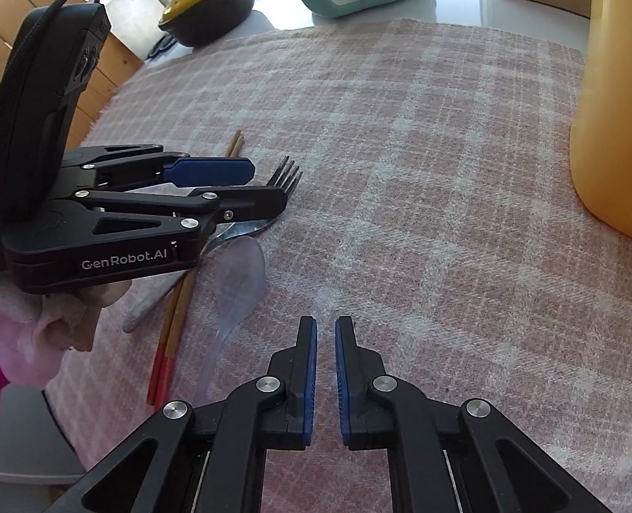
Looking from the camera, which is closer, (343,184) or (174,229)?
(174,229)

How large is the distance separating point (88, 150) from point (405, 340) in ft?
0.706

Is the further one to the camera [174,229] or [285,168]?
[285,168]

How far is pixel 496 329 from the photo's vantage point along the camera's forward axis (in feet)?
0.388

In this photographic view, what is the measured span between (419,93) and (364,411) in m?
0.198

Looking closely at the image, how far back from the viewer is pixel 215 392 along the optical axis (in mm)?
160

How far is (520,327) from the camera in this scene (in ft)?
0.373

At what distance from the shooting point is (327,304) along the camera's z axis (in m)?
0.154

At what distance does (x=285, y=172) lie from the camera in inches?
7.43

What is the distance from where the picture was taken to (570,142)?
0.121m

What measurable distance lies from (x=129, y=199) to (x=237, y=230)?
0.286 ft

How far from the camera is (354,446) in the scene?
0.223 ft

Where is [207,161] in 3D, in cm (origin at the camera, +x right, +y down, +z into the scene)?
(-6.7, -5.8, 17.0)

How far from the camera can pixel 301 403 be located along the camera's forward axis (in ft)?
0.247

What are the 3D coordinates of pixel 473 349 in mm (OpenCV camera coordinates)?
(71, 43, 120)

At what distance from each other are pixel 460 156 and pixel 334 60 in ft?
0.502

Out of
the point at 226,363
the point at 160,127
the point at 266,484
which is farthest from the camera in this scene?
the point at 160,127
